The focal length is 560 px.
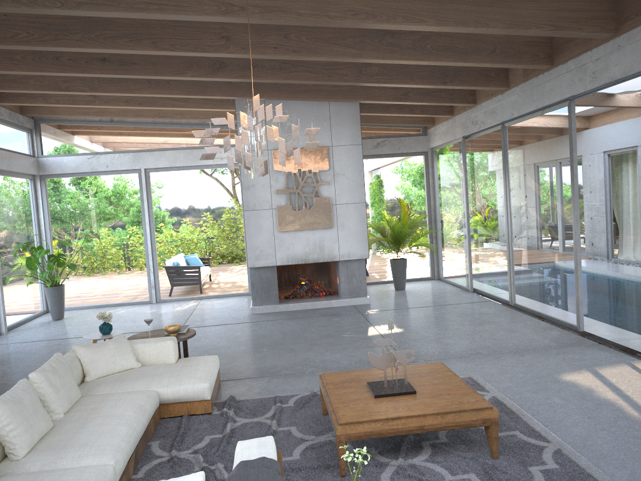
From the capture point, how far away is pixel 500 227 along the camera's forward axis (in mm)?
8633

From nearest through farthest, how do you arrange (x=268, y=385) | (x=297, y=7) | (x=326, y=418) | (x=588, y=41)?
(x=326, y=418) → (x=297, y=7) → (x=268, y=385) → (x=588, y=41)

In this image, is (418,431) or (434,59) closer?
(418,431)

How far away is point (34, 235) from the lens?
34.9 ft

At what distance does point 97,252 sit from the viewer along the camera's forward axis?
10999 millimetres

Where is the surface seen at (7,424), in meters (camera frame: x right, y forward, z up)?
(-1.89, 3.35, -1.11)

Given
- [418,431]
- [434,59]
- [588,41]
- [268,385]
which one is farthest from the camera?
[434,59]

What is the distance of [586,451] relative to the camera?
3606 millimetres

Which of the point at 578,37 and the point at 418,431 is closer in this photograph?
the point at 418,431

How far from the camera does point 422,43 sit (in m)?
6.28

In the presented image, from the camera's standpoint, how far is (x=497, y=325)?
7.23 metres

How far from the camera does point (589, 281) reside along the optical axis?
34.3 feet

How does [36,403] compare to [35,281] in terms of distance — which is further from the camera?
[35,281]

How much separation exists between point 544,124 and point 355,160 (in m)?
3.15

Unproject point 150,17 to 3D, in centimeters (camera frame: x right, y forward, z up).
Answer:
(-152, 495, 199)

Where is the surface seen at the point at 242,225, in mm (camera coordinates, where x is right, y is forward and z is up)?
(-1580, 11253, 298)

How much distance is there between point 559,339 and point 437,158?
18.4ft

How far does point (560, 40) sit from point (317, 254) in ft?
15.7

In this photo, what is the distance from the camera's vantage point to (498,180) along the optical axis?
8.58 meters

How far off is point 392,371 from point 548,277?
407cm

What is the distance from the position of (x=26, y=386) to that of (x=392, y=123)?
8.57 meters

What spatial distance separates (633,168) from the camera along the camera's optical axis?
462 inches

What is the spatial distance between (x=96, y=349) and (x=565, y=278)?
5397 millimetres
